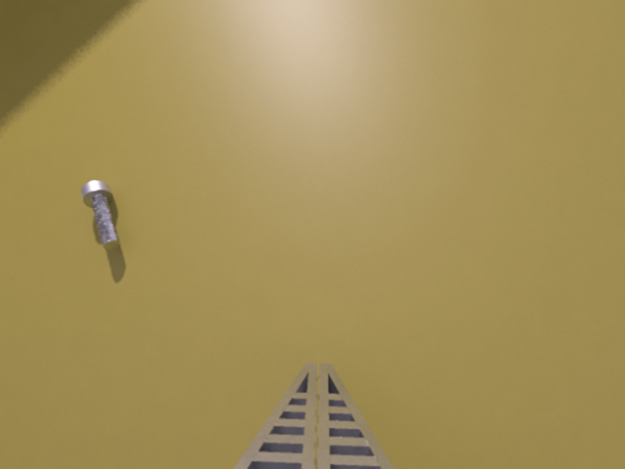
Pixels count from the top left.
[request] Find which of the surface at (380, 321) and the bolt near (101, 203) is closer to the robot's fingertips.
[reply] The surface at (380, 321)
[request] How far forward must the end effector still travel before its fingertips draw level with the surface at (356, 117)? (Unit: cm) A rough figure will do. Spell it out.
[reply] Eight centimetres
[request] Shift needed to aim at the surface at (522, 306), excluding any forward motion? (Unit: cm) A rough figure will do. Spell it out.
[reply] Right eight centimetres and up three centimetres
[request] In order to align with the surface at (356, 117), should the arm translate left or right?
[reply] Right
